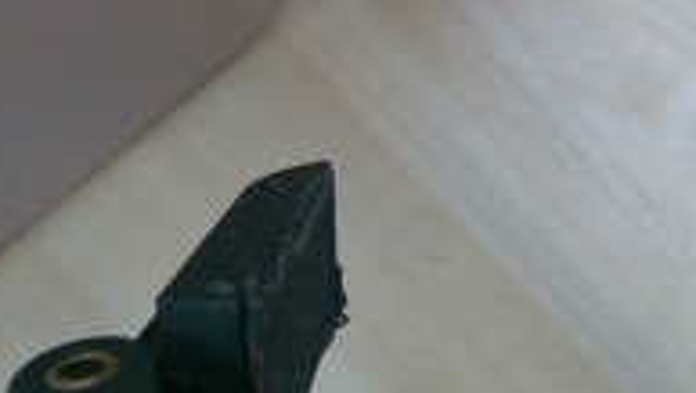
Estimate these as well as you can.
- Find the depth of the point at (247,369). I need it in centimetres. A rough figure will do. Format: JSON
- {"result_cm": 7}
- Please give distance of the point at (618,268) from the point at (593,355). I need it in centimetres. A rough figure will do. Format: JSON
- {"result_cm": 2}
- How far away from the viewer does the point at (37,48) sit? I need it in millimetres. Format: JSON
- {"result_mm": 149}
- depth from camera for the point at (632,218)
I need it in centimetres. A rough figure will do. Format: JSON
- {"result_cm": 20}
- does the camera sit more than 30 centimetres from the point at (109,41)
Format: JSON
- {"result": false}
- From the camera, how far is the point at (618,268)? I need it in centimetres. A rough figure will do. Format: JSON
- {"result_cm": 20}
